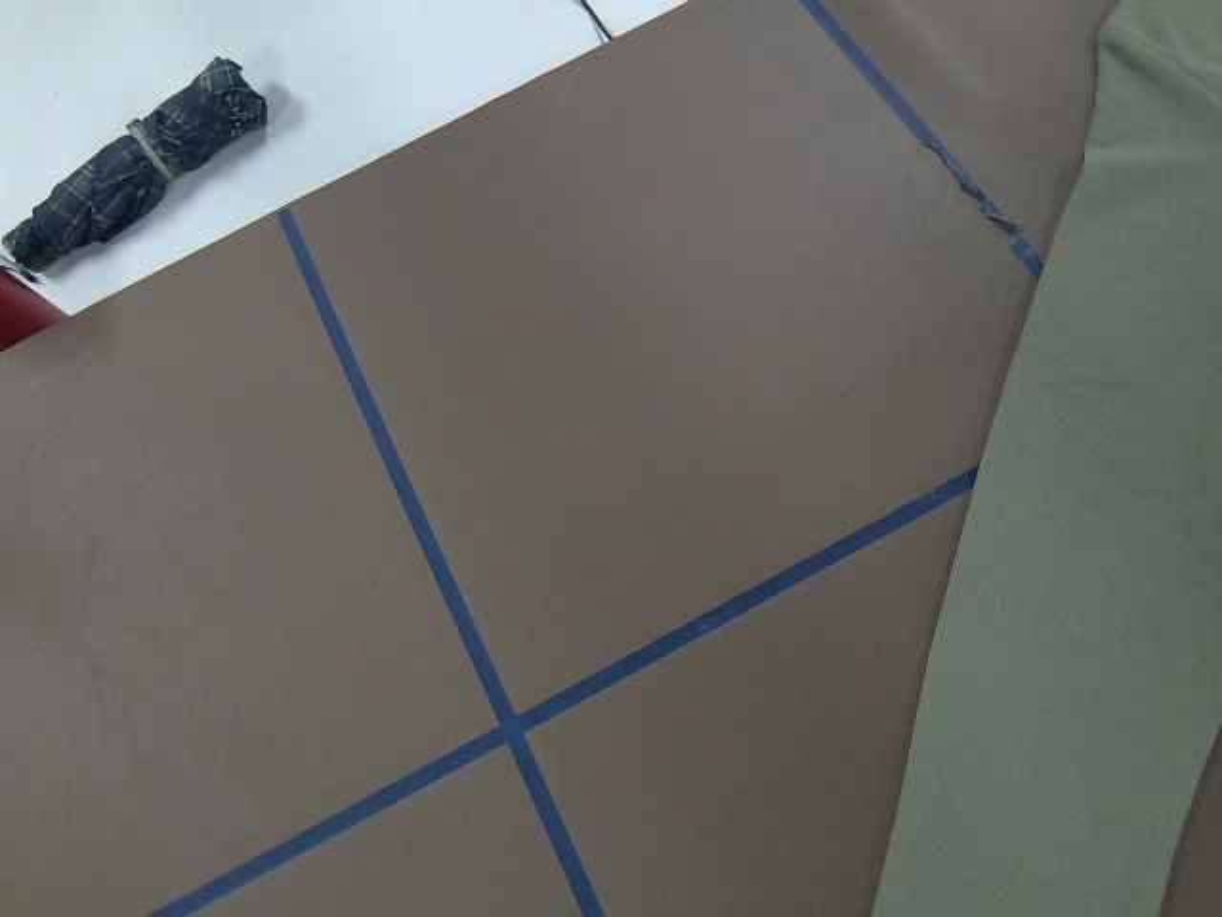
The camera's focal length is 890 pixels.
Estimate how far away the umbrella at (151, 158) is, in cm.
74.6
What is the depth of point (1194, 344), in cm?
50.7
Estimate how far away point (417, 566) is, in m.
0.524
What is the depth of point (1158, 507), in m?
0.479
